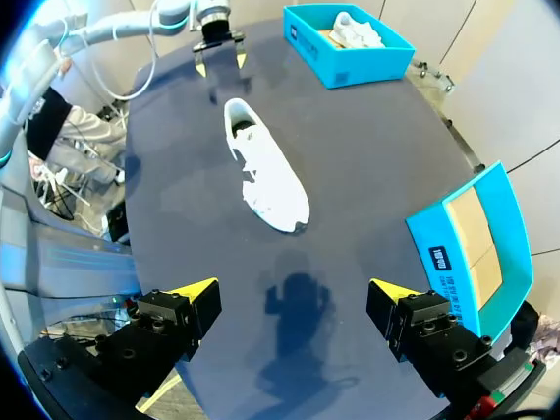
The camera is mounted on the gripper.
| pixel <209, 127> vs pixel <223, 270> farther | Pixel <209, 127> |
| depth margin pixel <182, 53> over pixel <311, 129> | 5.7 inches |
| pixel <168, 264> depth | 16.3 inches |
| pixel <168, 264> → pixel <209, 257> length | 4.3 inches |
